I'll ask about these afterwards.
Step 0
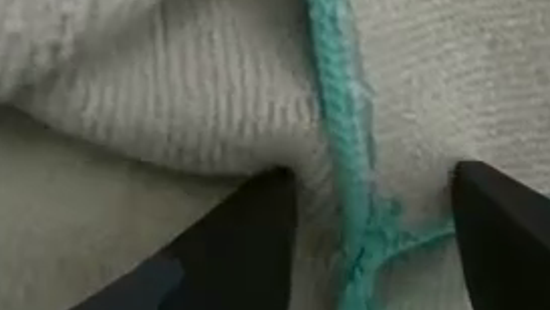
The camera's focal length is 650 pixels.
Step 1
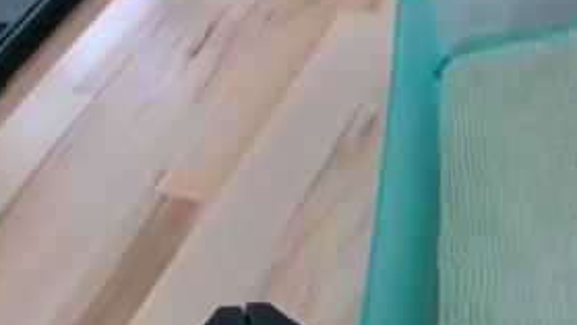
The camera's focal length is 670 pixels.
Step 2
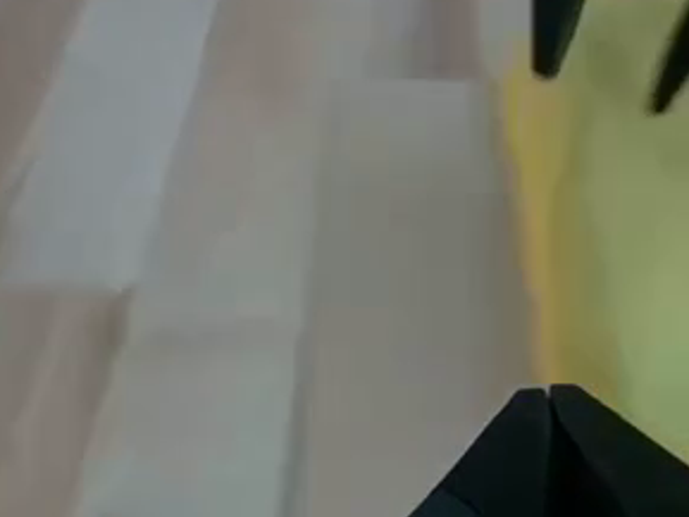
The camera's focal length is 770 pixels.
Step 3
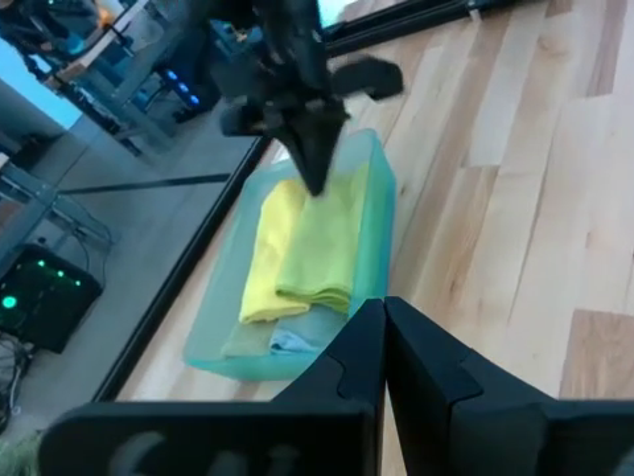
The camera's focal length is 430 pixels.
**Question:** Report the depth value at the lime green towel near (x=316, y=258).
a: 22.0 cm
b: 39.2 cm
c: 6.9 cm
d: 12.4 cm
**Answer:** b

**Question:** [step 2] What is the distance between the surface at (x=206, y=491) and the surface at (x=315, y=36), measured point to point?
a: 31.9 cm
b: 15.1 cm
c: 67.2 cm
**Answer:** b

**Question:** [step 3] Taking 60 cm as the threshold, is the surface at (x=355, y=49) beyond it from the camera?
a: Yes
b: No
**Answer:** a

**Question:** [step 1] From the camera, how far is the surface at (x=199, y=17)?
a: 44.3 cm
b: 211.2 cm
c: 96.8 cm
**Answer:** a

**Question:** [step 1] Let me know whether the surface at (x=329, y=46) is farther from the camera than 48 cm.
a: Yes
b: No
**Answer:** b

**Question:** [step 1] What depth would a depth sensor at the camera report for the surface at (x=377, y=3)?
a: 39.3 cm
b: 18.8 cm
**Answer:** a

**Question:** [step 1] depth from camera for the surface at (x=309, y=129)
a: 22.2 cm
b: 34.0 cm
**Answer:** b

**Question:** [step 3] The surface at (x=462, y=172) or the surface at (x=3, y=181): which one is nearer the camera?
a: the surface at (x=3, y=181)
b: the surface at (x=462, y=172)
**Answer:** b

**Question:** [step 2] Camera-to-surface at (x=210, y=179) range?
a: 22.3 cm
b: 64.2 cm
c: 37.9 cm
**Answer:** a

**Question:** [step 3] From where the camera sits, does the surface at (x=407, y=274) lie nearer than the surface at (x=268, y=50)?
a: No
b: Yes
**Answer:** a

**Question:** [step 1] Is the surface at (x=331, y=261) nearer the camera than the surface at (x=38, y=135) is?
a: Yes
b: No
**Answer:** a

